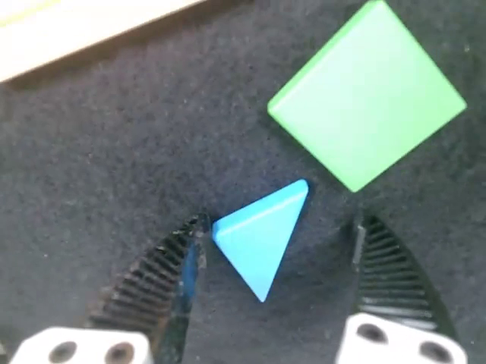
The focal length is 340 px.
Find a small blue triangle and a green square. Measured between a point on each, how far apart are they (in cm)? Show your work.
Small blue triangle: at (258, 240), depth ≈ 11.1 cm
Green square: at (368, 136), depth ≈ 9.3 cm
Difference in the image plane ≈ 4.2 cm
Depth difference = 11.1 - 9.3 = 1.8 cm
Total distance = sqrt(difference in the image plane^2 + depth difference^2) = sqrt(4.2^2 + 1.8^2) = 4.6 cm
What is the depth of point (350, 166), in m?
0.097
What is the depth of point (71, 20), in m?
0.085
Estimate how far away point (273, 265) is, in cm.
11.6
